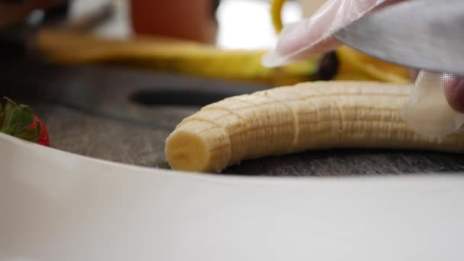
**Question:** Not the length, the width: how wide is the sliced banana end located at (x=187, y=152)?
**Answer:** about 26 millimetres

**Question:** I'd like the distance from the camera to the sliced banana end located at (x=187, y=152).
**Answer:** about 431 millimetres

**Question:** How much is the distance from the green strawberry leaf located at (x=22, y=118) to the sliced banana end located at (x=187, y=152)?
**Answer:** about 86 millimetres

